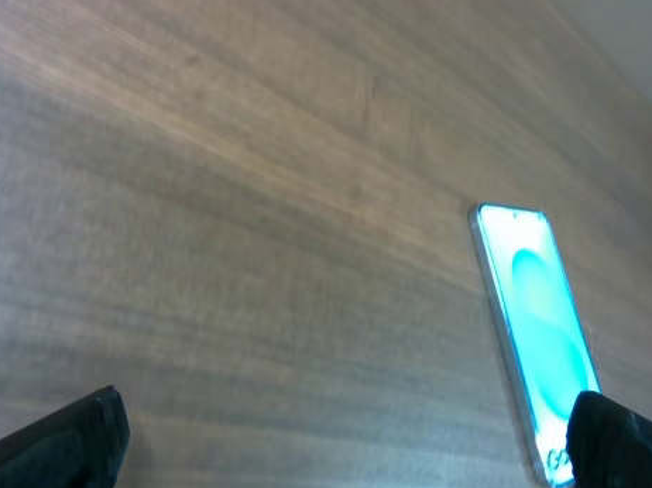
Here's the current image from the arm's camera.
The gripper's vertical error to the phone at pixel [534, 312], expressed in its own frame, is 6.6 cm down.
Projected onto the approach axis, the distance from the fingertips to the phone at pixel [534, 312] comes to 13.8 cm.
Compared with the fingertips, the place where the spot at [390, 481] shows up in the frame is lower.
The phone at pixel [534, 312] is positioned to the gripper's right.
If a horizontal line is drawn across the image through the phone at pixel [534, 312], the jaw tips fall below it.
